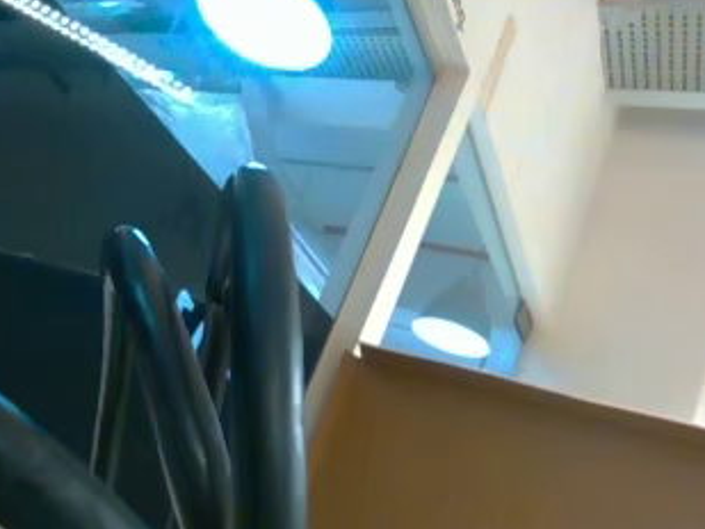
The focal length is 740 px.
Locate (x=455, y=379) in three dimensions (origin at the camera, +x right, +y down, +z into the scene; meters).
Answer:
(0.137, 0.158, 1.021)

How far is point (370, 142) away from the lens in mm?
1192

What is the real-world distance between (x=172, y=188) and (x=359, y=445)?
0.459 meters

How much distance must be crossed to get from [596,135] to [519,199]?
62.3 cm

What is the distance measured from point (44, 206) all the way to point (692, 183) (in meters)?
1.928

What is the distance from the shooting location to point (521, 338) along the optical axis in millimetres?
2152

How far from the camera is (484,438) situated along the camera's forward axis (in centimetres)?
96.5

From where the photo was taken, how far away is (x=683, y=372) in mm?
1971

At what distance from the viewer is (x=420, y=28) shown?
3.937 ft

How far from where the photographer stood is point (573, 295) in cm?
215.7

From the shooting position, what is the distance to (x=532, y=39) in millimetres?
1514

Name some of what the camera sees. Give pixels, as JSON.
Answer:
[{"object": "cords", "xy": [249, 436]}]

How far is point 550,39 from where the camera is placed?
5.297 feet

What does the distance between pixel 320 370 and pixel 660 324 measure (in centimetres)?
125.1

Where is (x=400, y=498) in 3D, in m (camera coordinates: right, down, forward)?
(0.063, 0.311, 0.977)

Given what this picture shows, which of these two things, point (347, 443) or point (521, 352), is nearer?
point (347, 443)

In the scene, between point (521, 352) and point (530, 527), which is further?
point (521, 352)

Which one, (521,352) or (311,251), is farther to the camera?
(521,352)
